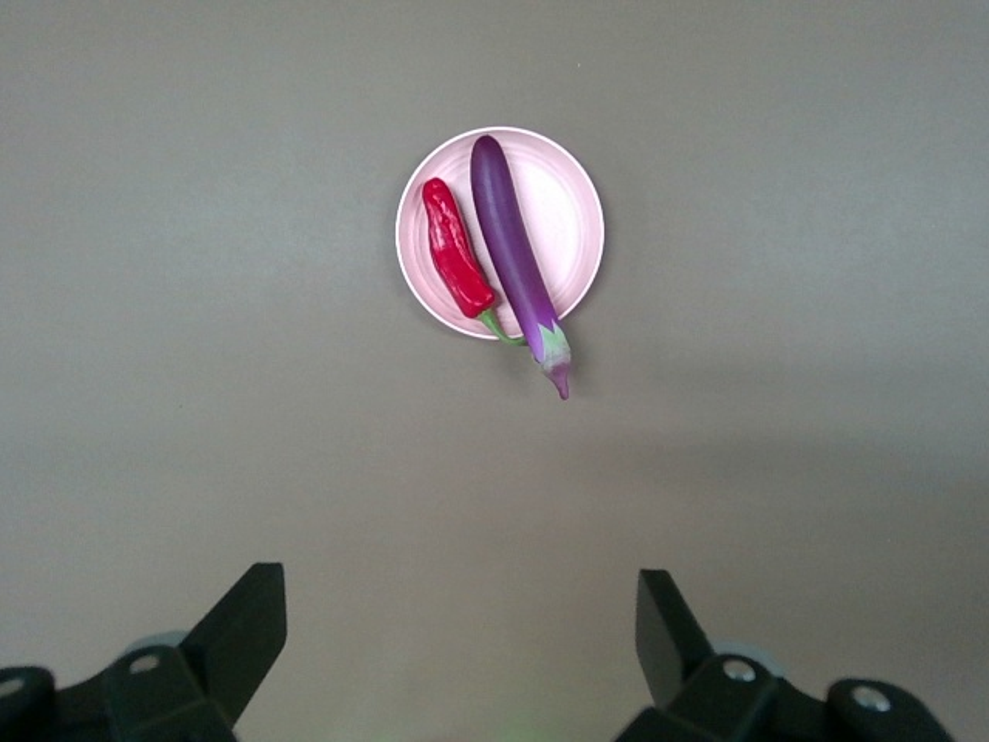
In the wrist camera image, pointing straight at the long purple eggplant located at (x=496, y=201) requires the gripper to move up.
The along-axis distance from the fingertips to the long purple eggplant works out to 40.1 centimeters.
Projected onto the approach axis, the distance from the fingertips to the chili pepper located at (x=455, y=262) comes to 41.3 centimeters.
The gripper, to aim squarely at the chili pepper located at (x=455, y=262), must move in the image up.
